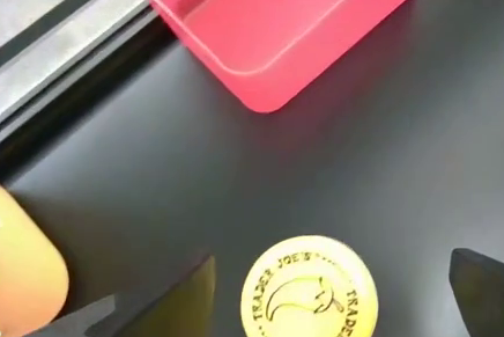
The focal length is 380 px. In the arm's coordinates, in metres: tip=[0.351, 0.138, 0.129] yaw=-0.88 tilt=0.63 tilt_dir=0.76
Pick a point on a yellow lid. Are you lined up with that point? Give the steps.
Yellow lid: at (308, 305)
Going straight down, the gripper lands at: (333, 271)
Offset right in the image ≈ -0.008 m
Offset up in the image ≈ -0.011 m
Image right, in the arm's axes = (cos(yaw), sin(yaw)) = (cos(-0.88), sin(-0.88)) = (0.637, -0.771)
Image up, in the arm's axes = (-sin(yaw), cos(yaw)) = (0.771, 0.637)
Move = offset right × image right + offset up × image up = -0.008 × (0.637, -0.771) + (-0.011) × (0.771, 0.637) = (-0.014, -0.001) m
Goal = tip + move = (0.351, 0.138) + (-0.014, -0.001) = (0.337, 0.137) m
Length of the move = √((-0.014)² + (-0.001)²) = 0.014 m
Lined up (within 0.02 m)? 0.014 < 0.02, so yes
